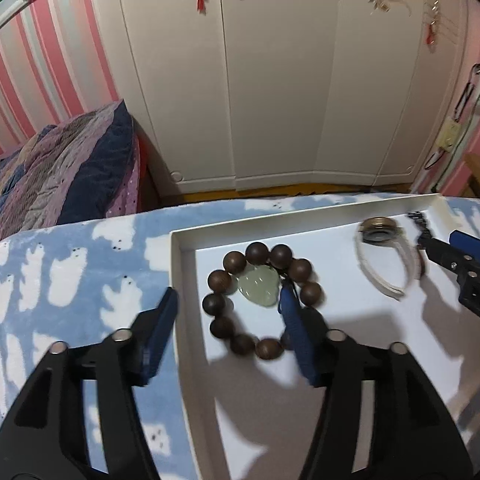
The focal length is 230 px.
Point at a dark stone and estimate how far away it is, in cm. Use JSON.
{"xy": [257, 252], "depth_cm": 17.5}
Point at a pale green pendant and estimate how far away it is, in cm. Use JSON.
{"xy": [260, 282], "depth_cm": 18.0}
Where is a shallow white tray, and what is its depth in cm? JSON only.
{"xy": [251, 412], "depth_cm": 13.3}
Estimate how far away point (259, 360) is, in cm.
15.6
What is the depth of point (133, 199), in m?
0.690
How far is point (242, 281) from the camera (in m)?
0.181
